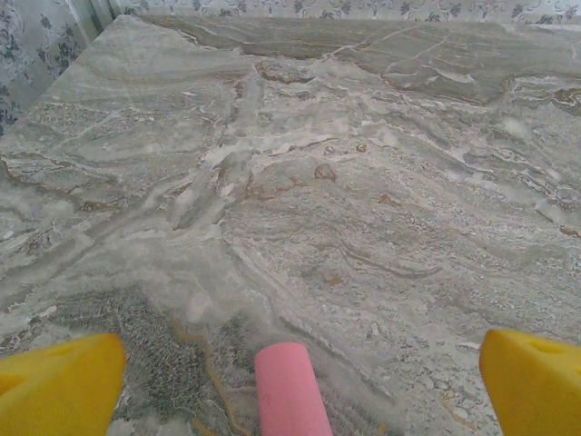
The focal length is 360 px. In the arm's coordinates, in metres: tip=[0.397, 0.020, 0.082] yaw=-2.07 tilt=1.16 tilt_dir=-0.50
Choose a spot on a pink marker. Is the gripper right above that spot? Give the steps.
Pink marker: pixel (293, 411)
Spot straight below the gripper: (301, 396)
Error right in the image ~ -0.002 m
Error up in the image ~ -0.005 m
Image right, in the arm's axes = (cos(yaw), sin(yaw)) = (cos(-2.07), sin(-2.07)) = (-0.479, -0.878)
Image up, in the arm's axes = (-sin(yaw), cos(yaw)) = (0.878, -0.479)
Move = error right * image right + error up * image up = -0.002 * (-0.479, -0.878) + (-0.005) * (0.878, -0.479) = (-0.003, 0.004) m
New position = tip + move = (0.397, 0.020) + (-0.003, 0.004) = (0.394, 0.024) m
Length of the move = sqrt((-0.003)**2 + 0.004**2) = 0.005 m
Lined up (within 0.02 m)? 0.005 < 0.02, so yes
